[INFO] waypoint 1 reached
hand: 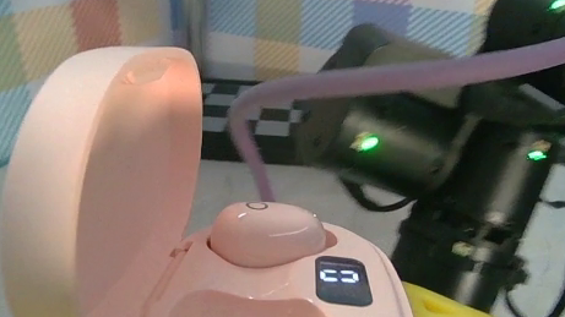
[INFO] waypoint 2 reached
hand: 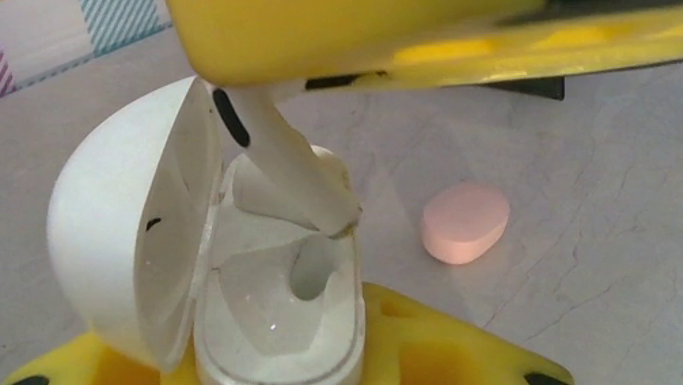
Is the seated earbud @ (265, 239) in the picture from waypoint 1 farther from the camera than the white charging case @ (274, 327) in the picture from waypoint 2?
Yes.
